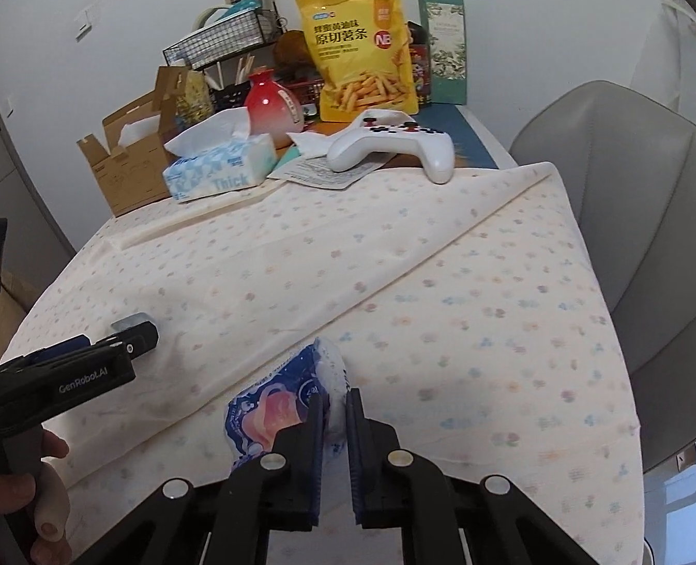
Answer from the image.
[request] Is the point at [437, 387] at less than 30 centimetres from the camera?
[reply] Yes
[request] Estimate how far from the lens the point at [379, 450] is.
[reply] About 8.1 centimetres
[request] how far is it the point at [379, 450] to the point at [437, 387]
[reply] About 9.7 centimetres
